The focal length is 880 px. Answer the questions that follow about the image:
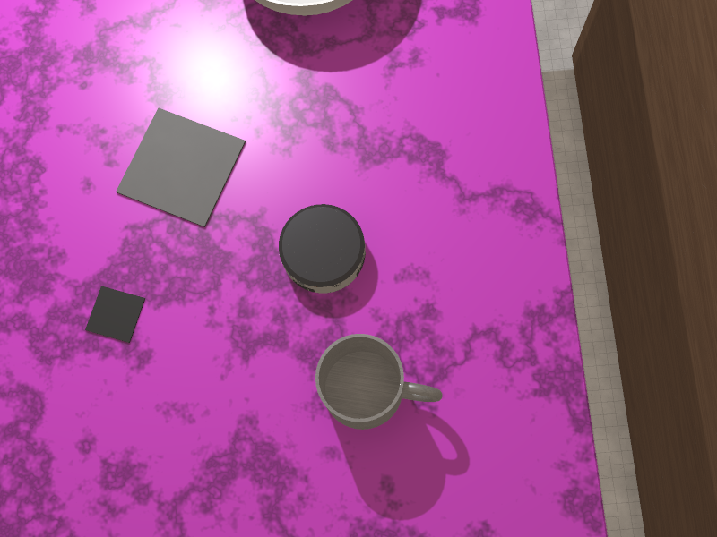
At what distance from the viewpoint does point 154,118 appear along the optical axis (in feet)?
3.08

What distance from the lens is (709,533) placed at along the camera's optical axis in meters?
1.33

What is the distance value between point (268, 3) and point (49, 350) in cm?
41.4

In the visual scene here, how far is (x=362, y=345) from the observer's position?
834 mm

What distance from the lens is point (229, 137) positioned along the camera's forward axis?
0.93 m

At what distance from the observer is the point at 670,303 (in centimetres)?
141.6

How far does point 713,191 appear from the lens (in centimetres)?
120.2

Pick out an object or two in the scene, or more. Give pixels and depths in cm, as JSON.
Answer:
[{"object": "mug", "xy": [365, 381], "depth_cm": 85.8}, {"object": "tile", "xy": [181, 166], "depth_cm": 92.2}, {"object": "can", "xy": [322, 248], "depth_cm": 86.1}]

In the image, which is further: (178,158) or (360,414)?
(178,158)

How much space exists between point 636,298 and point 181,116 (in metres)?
0.98

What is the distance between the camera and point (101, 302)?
88.9cm

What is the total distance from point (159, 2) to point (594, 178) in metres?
1.11

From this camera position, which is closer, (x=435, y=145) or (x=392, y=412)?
(x=392, y=412)

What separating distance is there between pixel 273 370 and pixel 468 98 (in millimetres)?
351

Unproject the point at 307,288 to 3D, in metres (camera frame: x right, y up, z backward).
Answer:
(-0.050, -0.020, -0.873)

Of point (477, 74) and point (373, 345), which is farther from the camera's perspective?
point (477, 74)

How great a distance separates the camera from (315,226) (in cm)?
86.7

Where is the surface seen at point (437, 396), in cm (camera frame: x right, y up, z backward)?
(7.2, -11.5, -79.4)
